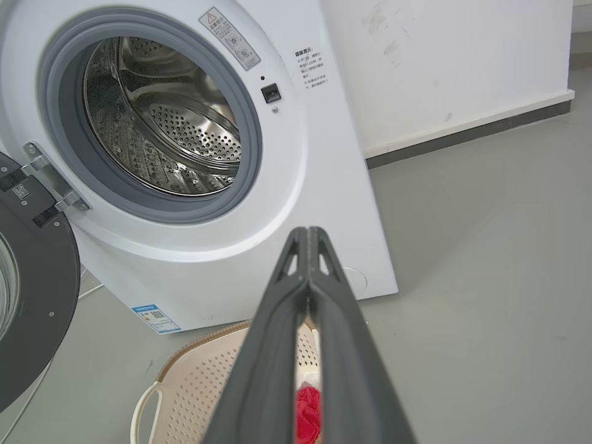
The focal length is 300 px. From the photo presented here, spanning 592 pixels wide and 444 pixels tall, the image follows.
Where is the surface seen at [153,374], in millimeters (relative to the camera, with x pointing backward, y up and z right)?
(-743, -369, -347)

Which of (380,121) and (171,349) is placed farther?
(380,121)

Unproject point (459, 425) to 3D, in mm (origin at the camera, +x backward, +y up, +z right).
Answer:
(-452, -310, 247)

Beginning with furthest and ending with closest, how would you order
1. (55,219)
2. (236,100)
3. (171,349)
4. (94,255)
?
(171,349), (94,255), (55,219), (236,100)

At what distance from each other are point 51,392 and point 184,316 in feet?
1.588

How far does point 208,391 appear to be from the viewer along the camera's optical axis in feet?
1.957

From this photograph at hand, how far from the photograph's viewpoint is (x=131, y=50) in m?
0.738

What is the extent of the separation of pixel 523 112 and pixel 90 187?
1.197 meters

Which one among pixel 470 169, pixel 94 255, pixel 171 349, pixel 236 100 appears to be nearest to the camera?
pixel 236 100

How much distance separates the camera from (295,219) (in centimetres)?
52.5

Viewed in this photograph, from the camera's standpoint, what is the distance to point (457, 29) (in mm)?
832

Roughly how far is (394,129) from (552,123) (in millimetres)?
493

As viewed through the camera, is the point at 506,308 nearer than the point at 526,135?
Yes

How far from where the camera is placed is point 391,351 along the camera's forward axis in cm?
57.9

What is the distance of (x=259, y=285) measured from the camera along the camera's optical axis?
2.105ft

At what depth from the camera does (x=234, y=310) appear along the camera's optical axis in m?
0.704

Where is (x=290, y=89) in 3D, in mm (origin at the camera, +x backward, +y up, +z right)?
(-412, 179, -9)

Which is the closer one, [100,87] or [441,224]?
[100,87]

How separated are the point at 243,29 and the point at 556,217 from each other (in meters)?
0.751

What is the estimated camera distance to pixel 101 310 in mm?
1050

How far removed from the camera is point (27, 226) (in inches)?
18.86

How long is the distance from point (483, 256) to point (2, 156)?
0.906m

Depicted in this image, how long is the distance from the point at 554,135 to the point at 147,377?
1.308 meters
